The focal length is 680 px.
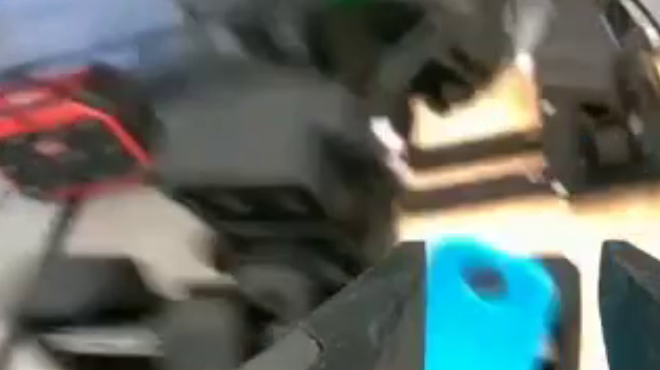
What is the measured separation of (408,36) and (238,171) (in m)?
0.10

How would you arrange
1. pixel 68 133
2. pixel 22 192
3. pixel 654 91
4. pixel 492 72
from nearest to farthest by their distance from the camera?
1. pixel 492 72
2. pixel 654 91
3. pixel 68 133
4. pixel 22 192

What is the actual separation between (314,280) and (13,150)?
7.255ft

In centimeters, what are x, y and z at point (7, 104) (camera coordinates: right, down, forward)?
(-93.2, -24.3, 217.0)

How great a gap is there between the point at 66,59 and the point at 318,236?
3089 mm

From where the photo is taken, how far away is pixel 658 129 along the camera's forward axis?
21.37 inches

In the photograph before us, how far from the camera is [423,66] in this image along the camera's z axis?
298mm

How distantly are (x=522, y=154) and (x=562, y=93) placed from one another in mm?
117

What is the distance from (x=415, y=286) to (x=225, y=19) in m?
0.18

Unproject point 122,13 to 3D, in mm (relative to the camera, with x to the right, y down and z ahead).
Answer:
(-904, -767, 3181)

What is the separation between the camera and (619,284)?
0.09 m

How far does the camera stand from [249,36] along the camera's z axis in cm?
24.7

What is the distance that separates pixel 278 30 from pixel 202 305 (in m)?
0.10

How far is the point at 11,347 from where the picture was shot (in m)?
2.05

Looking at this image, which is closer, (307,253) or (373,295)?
(373,295)

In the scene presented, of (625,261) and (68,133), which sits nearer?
(625,261)

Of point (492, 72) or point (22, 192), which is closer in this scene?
point (492, 72)

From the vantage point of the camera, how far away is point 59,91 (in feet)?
6.91

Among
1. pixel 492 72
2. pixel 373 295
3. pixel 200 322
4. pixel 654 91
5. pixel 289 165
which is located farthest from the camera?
pixel 654 91

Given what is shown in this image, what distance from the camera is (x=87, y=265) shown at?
250 mm

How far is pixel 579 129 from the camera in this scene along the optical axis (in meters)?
0.56

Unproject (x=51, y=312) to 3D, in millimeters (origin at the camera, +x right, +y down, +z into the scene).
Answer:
(-90, 41, 245)

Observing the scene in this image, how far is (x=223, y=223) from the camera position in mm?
238
